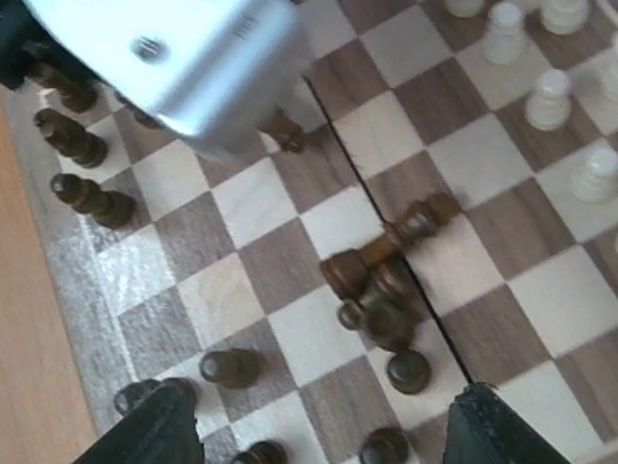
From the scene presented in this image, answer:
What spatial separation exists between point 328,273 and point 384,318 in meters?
0.03

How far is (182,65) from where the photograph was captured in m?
0.14

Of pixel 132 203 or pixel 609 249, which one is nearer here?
pixel 609 249

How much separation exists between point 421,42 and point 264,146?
8.0cm

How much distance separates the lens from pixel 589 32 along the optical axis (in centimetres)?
24.5

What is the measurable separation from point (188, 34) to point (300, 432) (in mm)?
156

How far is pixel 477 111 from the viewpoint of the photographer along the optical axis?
0.25 metres

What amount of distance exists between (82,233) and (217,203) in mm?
66

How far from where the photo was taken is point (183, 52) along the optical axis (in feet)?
0.45

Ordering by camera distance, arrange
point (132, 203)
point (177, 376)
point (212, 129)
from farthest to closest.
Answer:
1. point (132, 203)
2. point (177, 376)
3. point (212, 129)

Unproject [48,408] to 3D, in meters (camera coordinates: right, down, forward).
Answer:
(-0.120, 0.082, 0.296)

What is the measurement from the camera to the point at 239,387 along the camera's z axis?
0.812ft

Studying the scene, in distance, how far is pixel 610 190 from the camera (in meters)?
0.22

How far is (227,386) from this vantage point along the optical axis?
0.24m

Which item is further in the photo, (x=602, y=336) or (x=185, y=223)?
(x=185, y=223)

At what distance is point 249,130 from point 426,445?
13.3cm

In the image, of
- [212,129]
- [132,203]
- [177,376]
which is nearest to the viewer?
[212,129]

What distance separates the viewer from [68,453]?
288 mm

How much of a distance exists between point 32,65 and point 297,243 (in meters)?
0.12

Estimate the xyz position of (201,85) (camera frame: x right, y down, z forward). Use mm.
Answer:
(-25, -34, 143)

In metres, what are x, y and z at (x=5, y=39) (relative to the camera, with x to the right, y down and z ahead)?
(-0.085, -0.054, 0.172)

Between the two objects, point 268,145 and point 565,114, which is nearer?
point 565,114

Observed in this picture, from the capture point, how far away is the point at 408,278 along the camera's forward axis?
0.24 meters
